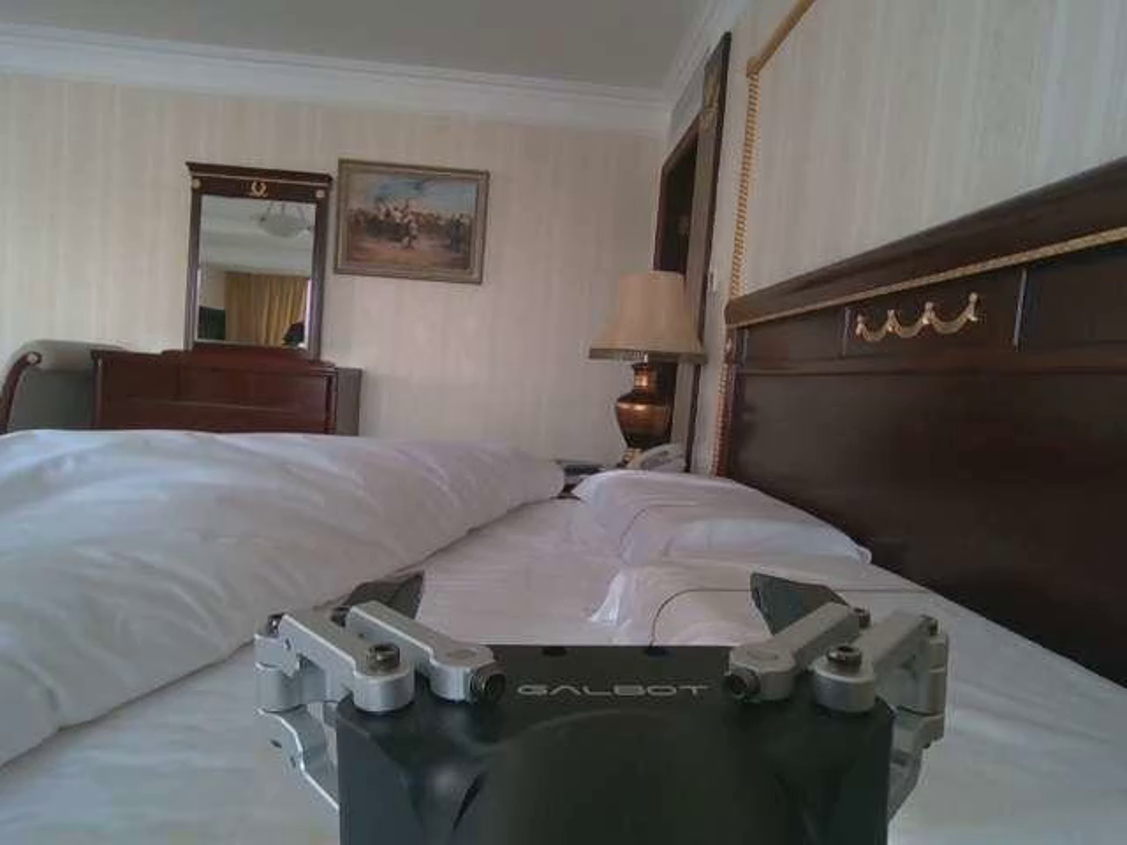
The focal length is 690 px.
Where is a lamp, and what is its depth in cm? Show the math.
Pixel: (652, 330)
Opposite edges: (625, 277), (667, 428)
Span in pixels = √((667 - 625)² + (428 - 277)²) = 157 px
Actual span ≈ 57.3 cm
Depth = focal length · actual span / span in pixels = 690 · 57.3 / 157 = 251.8 cm
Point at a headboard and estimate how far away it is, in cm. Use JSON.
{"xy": [928, 386], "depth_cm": 106.9}
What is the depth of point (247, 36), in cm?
342.3
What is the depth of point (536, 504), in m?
1.810
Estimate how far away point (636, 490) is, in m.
1.590
